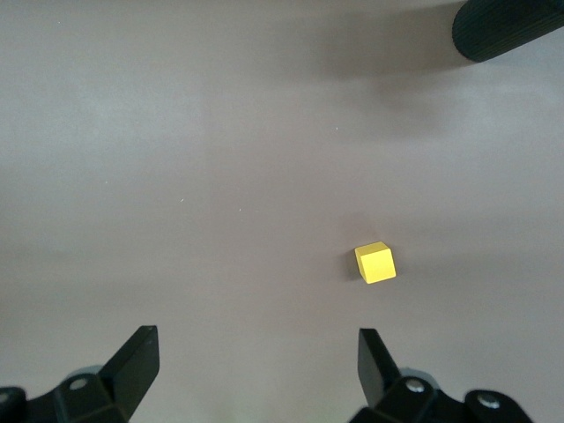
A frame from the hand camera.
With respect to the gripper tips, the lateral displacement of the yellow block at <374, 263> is 15.8 centimeters right.
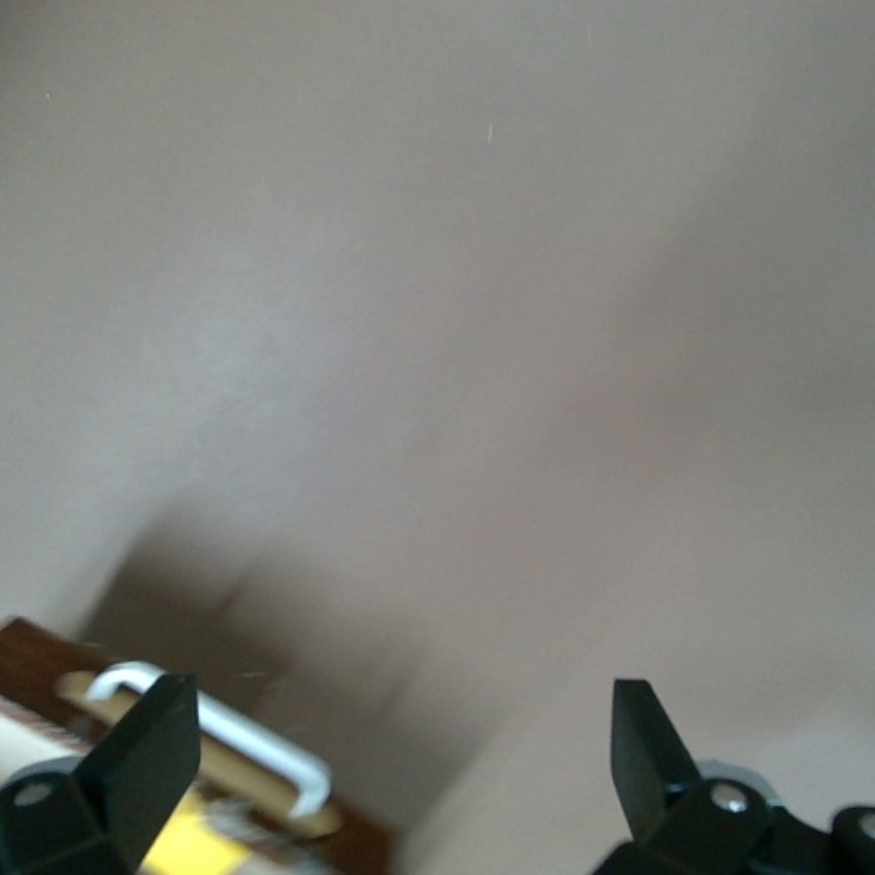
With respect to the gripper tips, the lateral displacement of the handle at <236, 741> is 13.4 centimeters left.
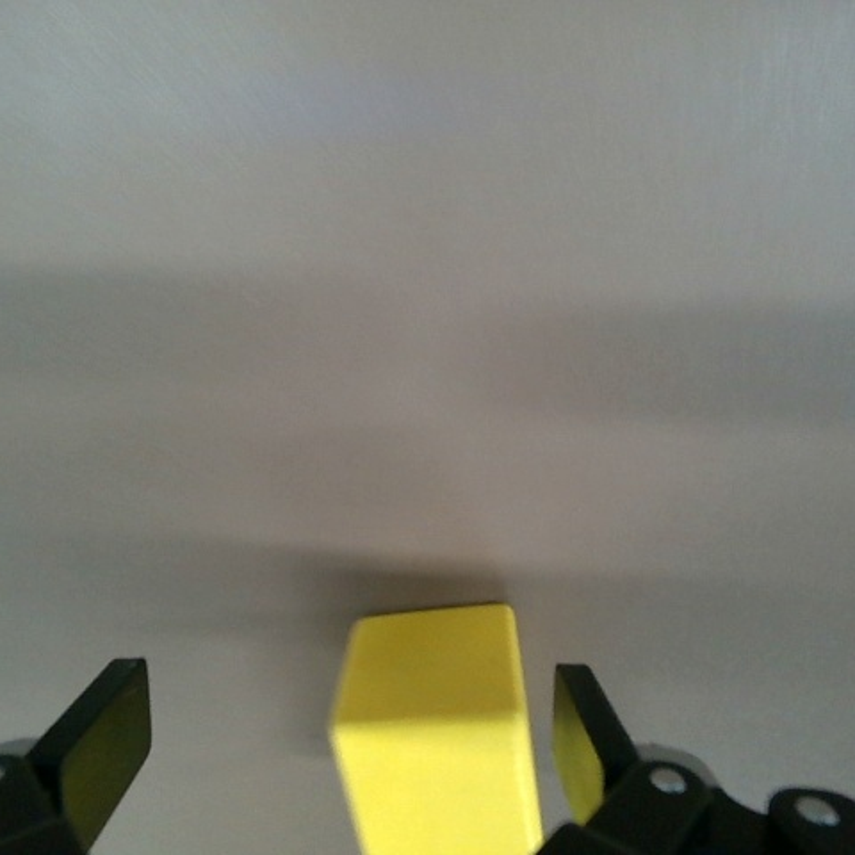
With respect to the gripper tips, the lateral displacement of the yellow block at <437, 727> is 1.9 centimeters right.
